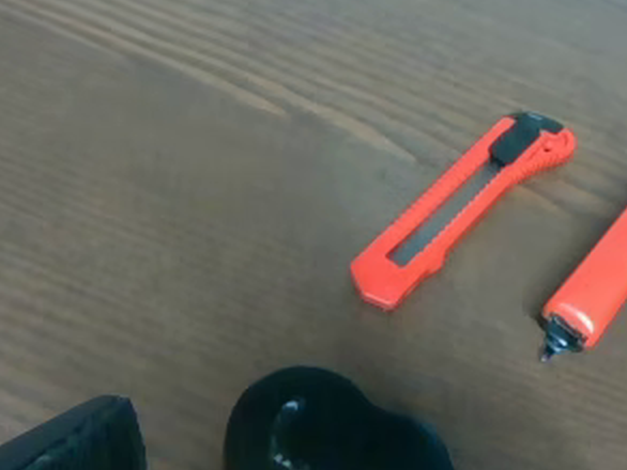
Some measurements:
Prompt: How far away does pixel column 159, row 445 sit from the point where this was shot in centimetres? Return JSON.
Response: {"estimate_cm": 22.8}

Prompt: Depth-wise, which is further back, pixel column 99, row 439 or pixel column 257, row 150? Return JSON.
Response: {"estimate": "pixel column 257, row 150"}

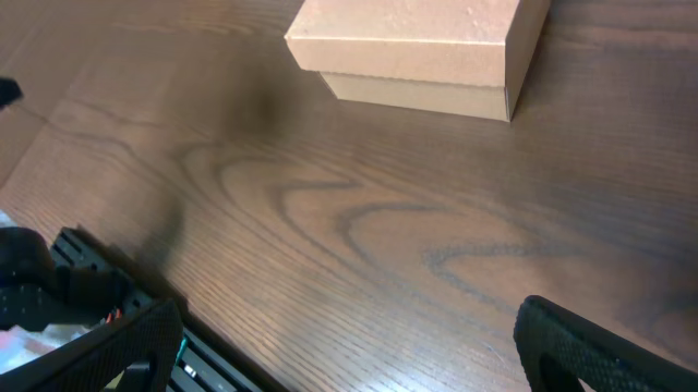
Prompt: How far away does pixel column 690, row 122 sit from the point where this was shot in centimetres? Return JSON.
Response: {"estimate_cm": 25.8}

Prompt: Depth-wise, which is further back, pixel column 197, row 220 or pixel column 100, row 48? Return JSON.
Response: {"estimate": "pixel column 100, row 48"}

